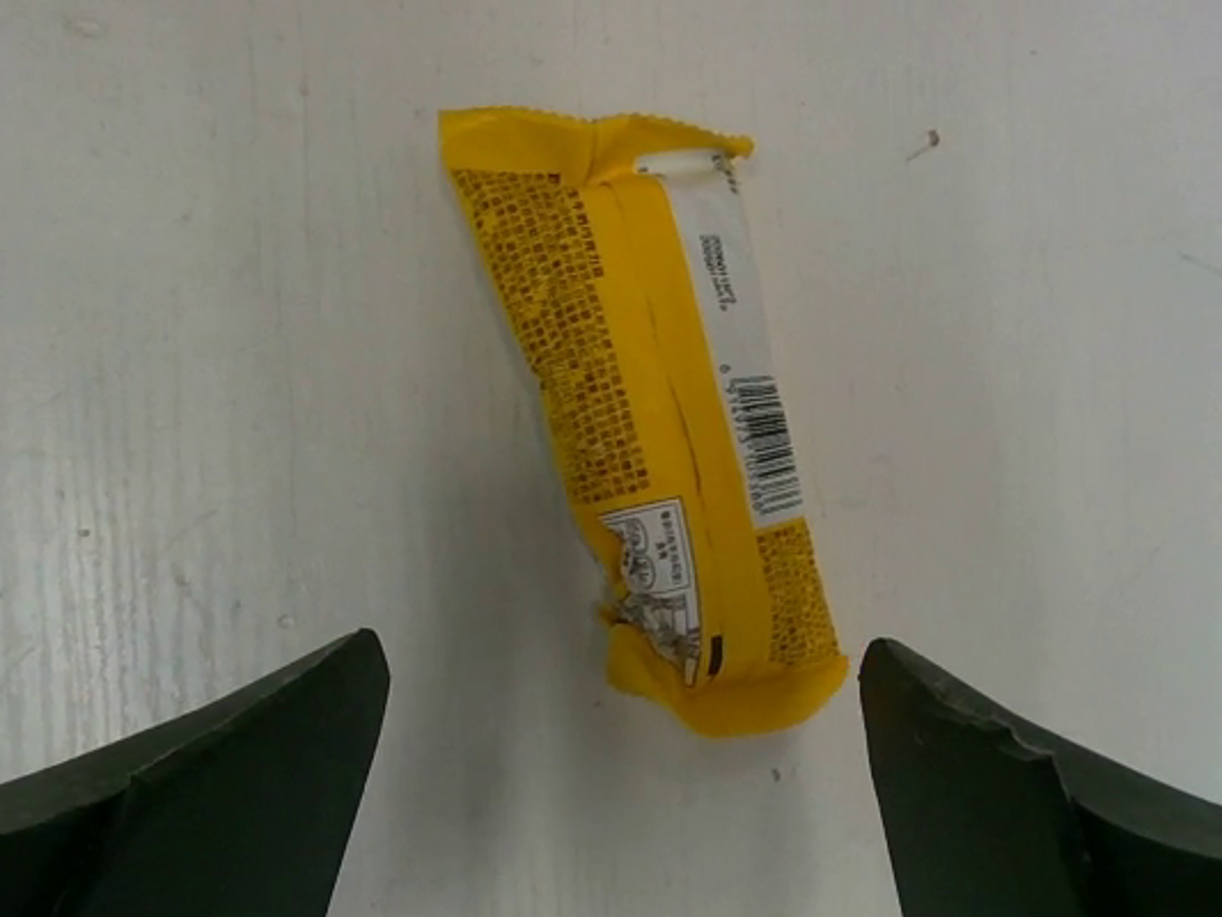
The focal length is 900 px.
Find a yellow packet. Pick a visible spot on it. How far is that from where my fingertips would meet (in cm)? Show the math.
Where the fingertips would meet: at (620, 659), depth ≈ 14.9 cm
Yellow packet: at (608, 223), depth ≈ 17.0 cm
Forward = object depth - fingertip depth = 17.0 - 14.9 = 2.1 cm
Right of the fingertips ≈ -0.3 cm
Down from the fingertips ≈ -8.0 cm
Straight-line distance = √(forward² + right² + down²) = √(2.1² + (-0.3)² + (-8.0)²) = 8.3 cm
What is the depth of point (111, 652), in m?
0.176
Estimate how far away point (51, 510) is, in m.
0.173
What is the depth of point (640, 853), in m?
0.200
